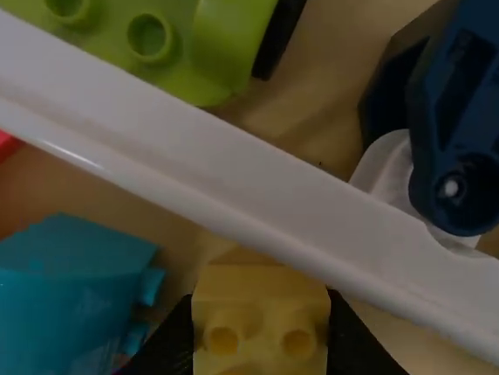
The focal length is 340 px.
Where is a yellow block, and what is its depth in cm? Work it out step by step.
Location: (259, 314)
Edges: (193, 321), (328, 321)
Size in the image = 328 - 193 = 135 px
Actual size ≈ 2.9 cm
Distance = focal length * actual size / size in the image = 340 * 2.9 / 135 = 7.3 cm
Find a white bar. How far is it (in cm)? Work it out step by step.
Location: (234, 181)
Edges: (218, 232), (263, 141)
Size in the image = sqrt((263 - 218)^2 + (232 - 141)^2) = 102 px
Actual size ≈ 1.6 cm
Distance = focal length * actual size / size in the image = 340 * 1.6 / 102 = 5.3 cm
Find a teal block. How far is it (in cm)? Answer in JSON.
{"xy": [56, 299], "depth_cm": 6.7}
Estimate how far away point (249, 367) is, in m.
0.071
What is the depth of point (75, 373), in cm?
7.4
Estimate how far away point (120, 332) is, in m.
0.083
